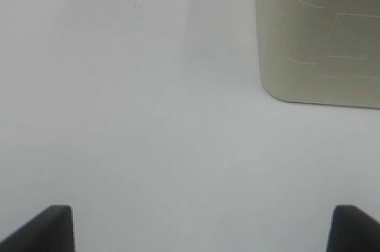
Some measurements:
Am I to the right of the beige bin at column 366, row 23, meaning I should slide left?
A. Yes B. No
B
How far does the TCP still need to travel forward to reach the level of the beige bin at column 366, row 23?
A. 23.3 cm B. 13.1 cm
A
